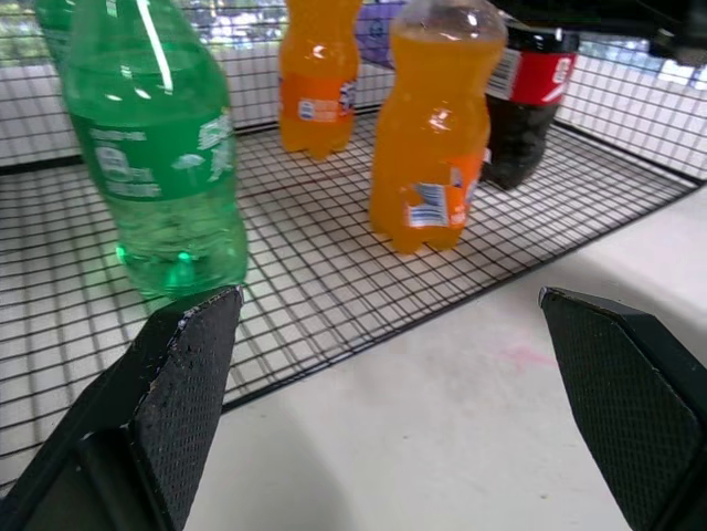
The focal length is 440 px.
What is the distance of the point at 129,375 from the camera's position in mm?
64

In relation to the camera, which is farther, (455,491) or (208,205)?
(208,205)

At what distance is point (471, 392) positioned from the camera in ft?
0.635

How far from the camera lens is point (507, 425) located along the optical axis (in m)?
0.181

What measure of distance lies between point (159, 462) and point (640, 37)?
187mm

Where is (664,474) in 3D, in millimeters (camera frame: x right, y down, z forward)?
(46, 30, 63)

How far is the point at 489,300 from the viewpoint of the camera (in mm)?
241

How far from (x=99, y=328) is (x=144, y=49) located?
0.438ft

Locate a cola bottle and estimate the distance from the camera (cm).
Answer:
[525,100], 29.3 cm

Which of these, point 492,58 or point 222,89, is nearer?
point 222,89

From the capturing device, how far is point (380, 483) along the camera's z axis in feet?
0.525

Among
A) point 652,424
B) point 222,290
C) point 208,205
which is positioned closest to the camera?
point 652,424

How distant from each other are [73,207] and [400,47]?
0.242 m

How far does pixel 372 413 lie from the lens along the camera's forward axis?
0.183 metres

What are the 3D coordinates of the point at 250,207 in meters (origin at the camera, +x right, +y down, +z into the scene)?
(-0.073, -0.042, 0.308)

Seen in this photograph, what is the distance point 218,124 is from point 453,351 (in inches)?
5.82

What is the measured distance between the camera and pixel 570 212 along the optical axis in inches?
12.55

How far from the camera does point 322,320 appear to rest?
0.225 m
